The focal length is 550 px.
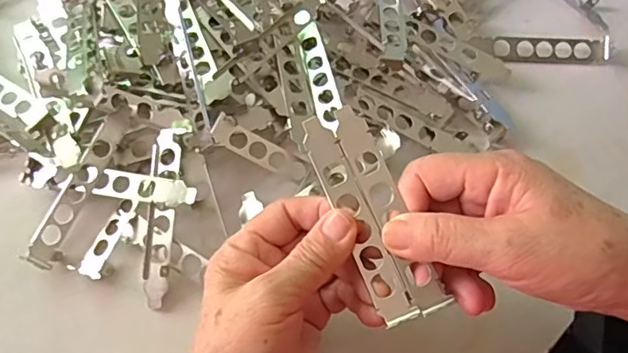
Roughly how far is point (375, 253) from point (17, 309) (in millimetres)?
237

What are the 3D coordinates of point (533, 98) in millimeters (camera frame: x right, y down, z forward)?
(169, -60, 424)

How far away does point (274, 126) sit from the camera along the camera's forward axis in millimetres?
397

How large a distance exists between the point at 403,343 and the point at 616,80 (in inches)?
10.59

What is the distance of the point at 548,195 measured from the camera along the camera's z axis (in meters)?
0.263

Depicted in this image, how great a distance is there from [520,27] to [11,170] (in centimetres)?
41.2

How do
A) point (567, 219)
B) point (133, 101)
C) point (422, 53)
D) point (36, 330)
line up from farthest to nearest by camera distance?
point (422, 53)
point (133, 101)
point (36, 330)
point (567, 219)

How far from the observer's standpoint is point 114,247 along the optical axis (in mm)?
369

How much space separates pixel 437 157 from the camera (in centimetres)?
29.0

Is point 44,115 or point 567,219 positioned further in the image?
point 44,115

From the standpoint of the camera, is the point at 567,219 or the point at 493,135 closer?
the point at 567,219

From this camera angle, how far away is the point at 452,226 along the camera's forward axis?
27.0cm

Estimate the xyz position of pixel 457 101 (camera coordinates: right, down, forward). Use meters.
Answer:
(0.108, -0.057, 0.414)

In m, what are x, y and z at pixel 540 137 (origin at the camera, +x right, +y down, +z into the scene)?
(0.172, -0.029, 0.416)

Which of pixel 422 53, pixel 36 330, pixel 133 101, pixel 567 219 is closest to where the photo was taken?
pixel 567 219

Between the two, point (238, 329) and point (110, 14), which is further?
point (110, 14)

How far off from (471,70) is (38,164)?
0.325 m

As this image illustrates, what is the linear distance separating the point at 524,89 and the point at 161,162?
0.278 metres

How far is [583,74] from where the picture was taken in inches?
17.06

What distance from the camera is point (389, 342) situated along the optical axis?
355 mm

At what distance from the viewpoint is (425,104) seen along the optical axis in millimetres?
405

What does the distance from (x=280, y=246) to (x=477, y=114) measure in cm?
19.2

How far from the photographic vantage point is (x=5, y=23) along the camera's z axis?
440mm
